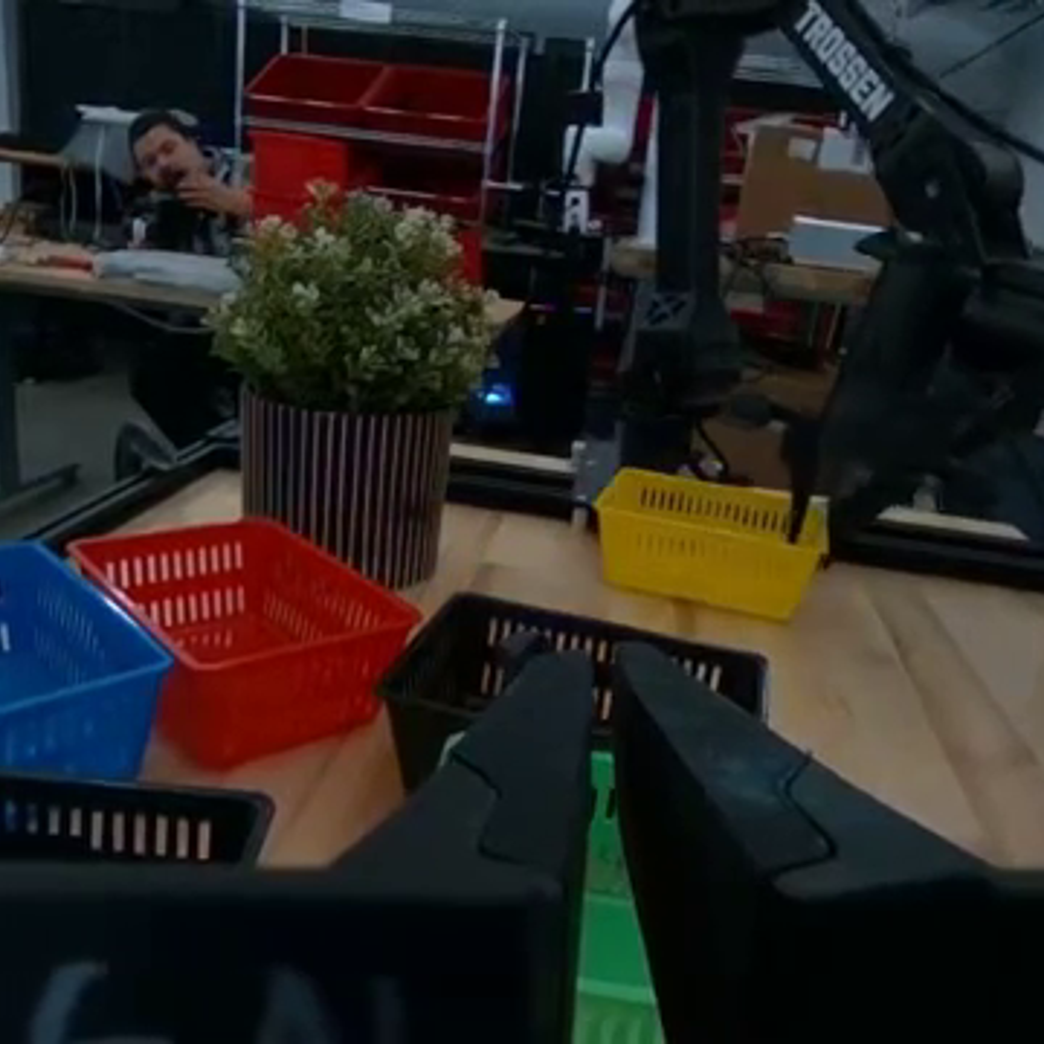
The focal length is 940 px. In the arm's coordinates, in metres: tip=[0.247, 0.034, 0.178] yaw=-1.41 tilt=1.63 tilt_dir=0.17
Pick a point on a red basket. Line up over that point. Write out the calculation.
Red basket: at (305, 653)
Going straight down, the gripper lands: below the image
Gap right in the image ≈ -0.097 m
Gap up in the image ≈ 0.289 m
Image right, in the arm's axes = (cos(yaw), sin(yaw)) = (cos(-1.41), sin(-1.41)) = (0.160, -0.987)
Image up, in the arm's axes = (-sin(yaw), cos(yaw)) = (0.987, 0.160)
Move = gap right * image right + gap up * image up = -0.097 * (0.160, -0.987) + 0.289 * (0.987, 0.160) = (0.270, 0.142) m
Goal = tip + move = (0.247, 0.034) + (0.270, 0.142) = (0.517, 0.176) m
Length of the move = sqrt(0.270^2 + 0.142^2) = 0.305 m
Lined up before moving (within 0.02 m)? 0.305 >= 0.02, so no
